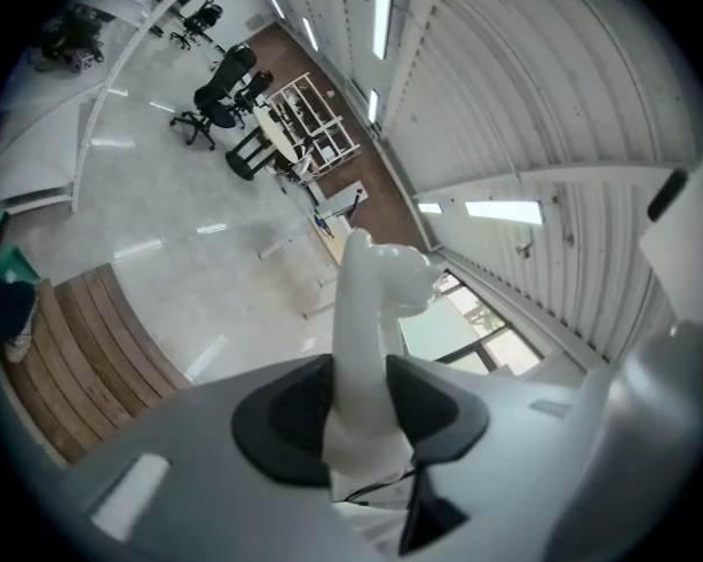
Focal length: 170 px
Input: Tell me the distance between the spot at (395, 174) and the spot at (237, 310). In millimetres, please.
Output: roughly 4529 millimetres
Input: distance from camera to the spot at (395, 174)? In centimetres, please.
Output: roughly 393.0 centimetres
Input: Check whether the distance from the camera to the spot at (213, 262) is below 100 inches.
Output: yes
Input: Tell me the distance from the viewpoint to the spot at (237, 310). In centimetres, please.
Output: roughly 116.8 centimetres
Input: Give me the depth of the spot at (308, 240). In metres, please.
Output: roughly 3.012 metres
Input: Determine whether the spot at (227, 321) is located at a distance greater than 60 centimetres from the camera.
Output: yes
